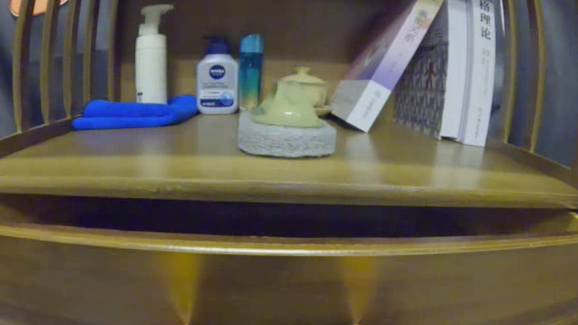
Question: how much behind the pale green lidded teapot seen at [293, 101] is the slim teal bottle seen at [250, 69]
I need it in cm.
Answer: 22.0

